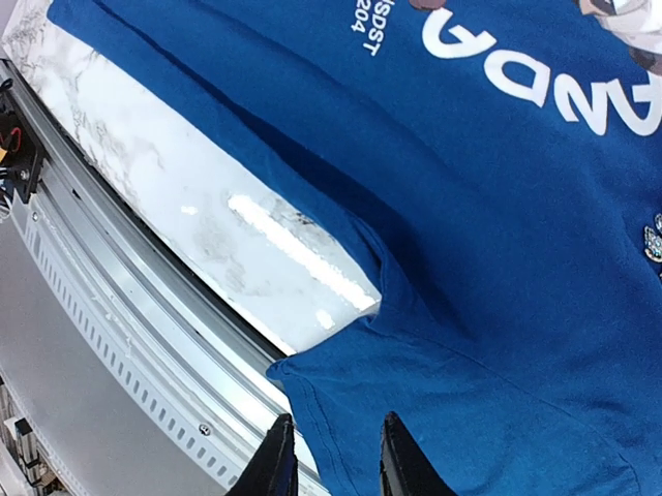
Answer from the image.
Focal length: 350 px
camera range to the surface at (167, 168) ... 7.4 in.
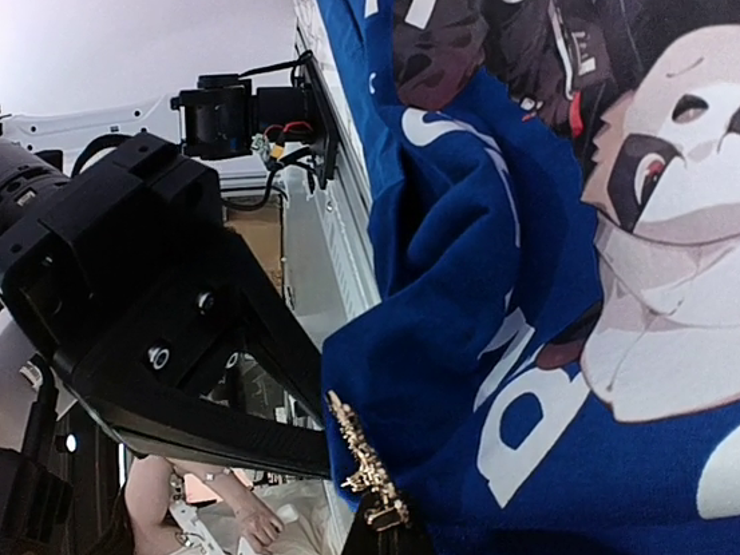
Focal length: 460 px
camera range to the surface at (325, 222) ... 18.7 in.
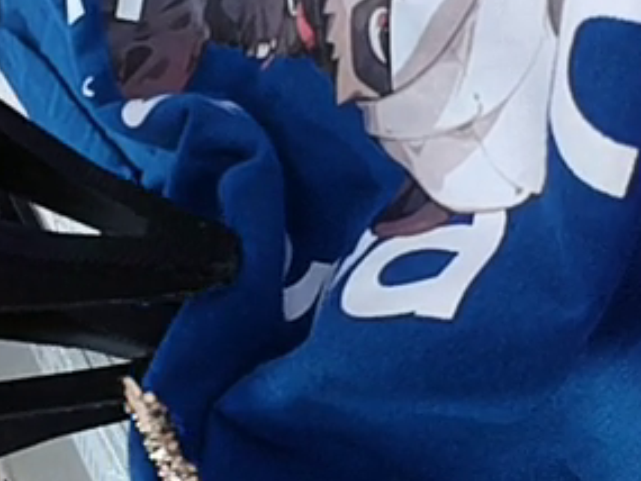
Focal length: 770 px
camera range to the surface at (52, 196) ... 5.6 in.
